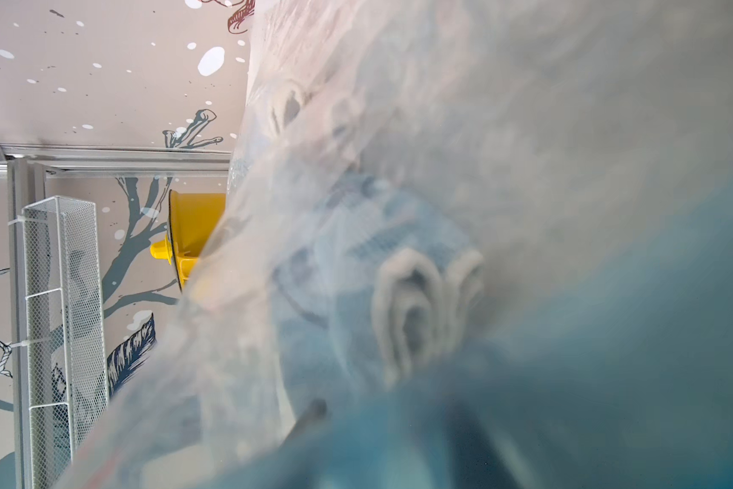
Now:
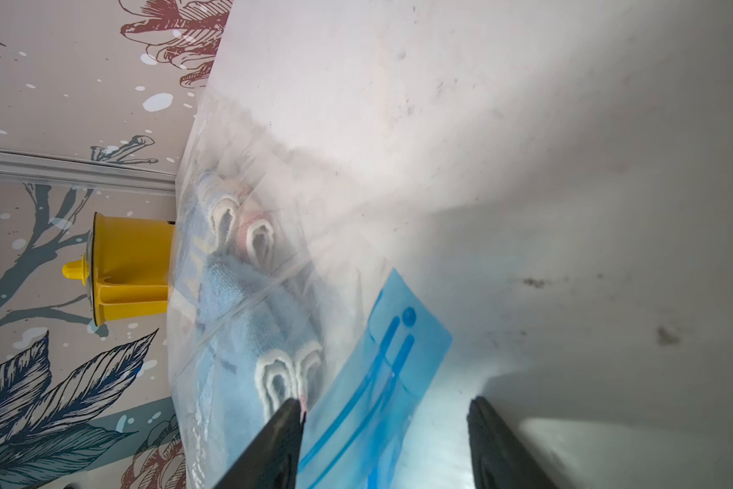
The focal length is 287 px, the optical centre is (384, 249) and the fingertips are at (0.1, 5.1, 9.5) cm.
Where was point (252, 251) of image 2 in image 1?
[330, 132]
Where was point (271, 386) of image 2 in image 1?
[402, 333]
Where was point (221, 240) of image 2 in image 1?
[288, 135]
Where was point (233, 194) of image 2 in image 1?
[296, 76]
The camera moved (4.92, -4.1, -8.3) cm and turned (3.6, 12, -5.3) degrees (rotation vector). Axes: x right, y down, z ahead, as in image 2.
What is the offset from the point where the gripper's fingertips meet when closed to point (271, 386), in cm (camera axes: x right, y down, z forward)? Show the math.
Same point in image 1: (402, 333)
Lens distortion: small
Corrected for the turn = (402, 333) rotated by (-3.6, -12, 5.3) degrees = (332, 353)
Parallax in x = 332 − 271 = 61 px
Pixels from centre = 332 − 384 = -52 px
Depth = (focal length × move right − pixels from centre × move ahead) / parallax = (287 × 4.92 − (-52) × (-8.3)) / 61 = (1412.04 − 431.6) / 61 = 980.44 / 61 = 16.1 cm
Right of the camera ≈ -6.3 cm
Down from the camera ≈ 7.1 cm
From the fingertips = (right, down, depth) − fingertips = (-6.3, 7.1, 16.1) − (0.1, 5.1, 9.5) = (-6.4, 2.0, 6.6) cm
Between the fingers? no
